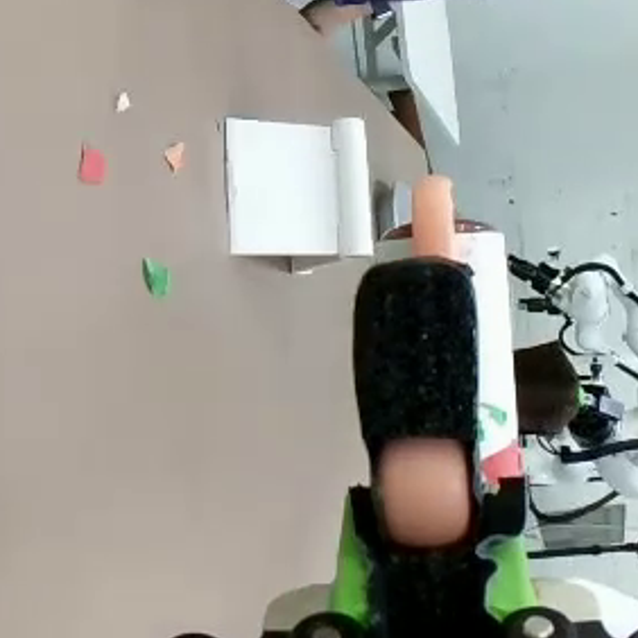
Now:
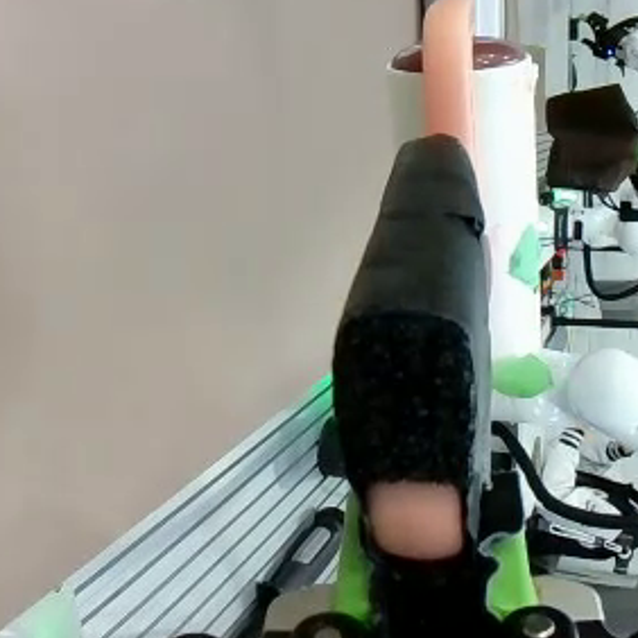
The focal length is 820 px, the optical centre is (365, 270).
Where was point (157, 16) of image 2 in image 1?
[216, 342]
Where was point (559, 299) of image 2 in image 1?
hidden
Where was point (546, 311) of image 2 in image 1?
hidden
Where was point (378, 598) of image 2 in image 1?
on the gripper
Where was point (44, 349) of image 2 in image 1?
[161, 612]
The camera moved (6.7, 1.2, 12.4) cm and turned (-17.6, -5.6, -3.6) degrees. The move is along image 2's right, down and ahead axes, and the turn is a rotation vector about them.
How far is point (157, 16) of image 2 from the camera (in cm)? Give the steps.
Same point in image 1: (216, 342)
Lens distortion: too large to triangulate
Depth by eye ≈ 42.0 cm
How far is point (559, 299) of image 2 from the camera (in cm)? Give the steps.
Same point in image 1: hidden, so can't triangulate
Depth by eye ≈ 275.8 cm
